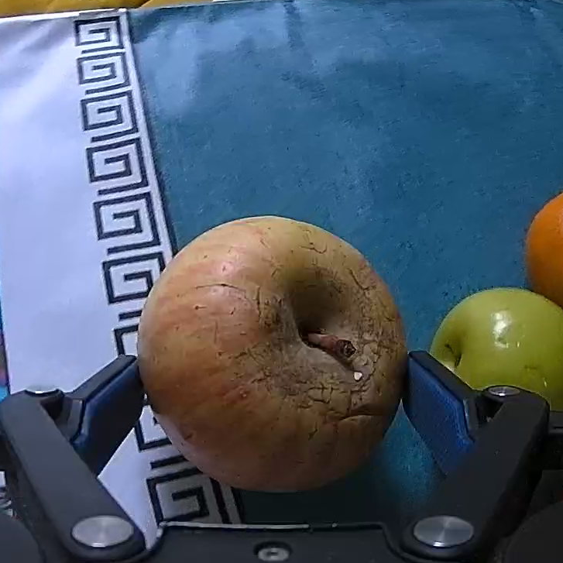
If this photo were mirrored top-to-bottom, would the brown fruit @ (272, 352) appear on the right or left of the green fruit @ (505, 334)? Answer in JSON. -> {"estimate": "left"}
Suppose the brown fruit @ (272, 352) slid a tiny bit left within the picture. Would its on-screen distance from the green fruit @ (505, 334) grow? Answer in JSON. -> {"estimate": "yes"}
